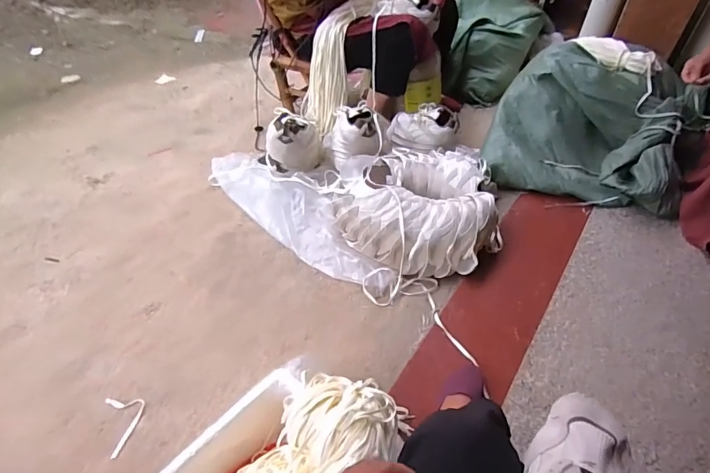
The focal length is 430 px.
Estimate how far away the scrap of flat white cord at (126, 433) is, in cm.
89.6
